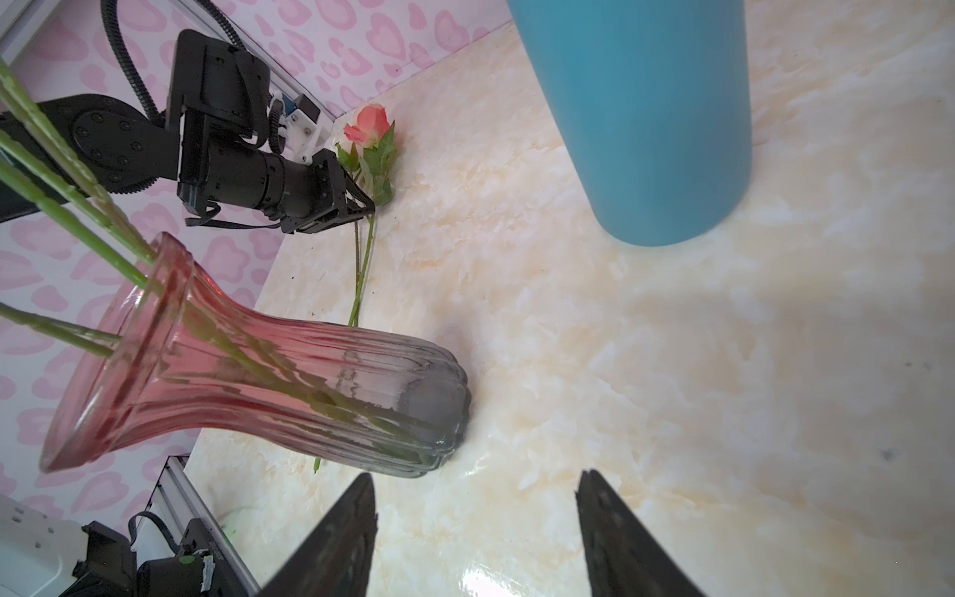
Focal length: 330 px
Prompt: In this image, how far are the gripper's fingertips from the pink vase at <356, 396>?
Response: 0.138 metres

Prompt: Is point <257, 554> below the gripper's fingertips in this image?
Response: yes

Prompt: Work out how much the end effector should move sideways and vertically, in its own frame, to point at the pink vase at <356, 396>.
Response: 0.073 metres left and 0.059 metres down

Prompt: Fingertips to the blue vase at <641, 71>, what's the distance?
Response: 0.158 metres

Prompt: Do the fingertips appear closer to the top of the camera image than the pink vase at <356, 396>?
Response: no

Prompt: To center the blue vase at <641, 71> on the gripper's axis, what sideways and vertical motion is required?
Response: 0.069 metres right and 0.104 metres up

